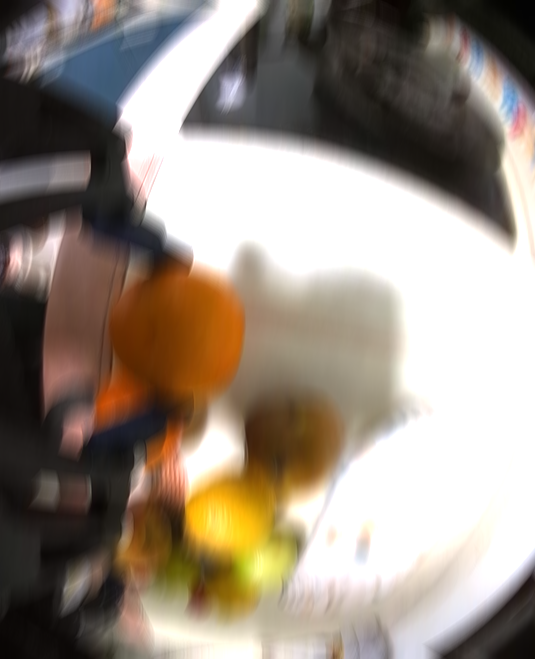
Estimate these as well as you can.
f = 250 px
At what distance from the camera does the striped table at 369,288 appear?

0.177m

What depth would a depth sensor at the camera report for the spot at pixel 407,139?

0.169m

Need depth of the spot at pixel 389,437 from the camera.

0.169m

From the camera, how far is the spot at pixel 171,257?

0.093m

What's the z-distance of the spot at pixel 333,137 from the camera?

0.171m

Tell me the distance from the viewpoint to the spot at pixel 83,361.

0.178m

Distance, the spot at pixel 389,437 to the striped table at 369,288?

0.119m

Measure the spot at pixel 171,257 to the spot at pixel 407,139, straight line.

0.266m

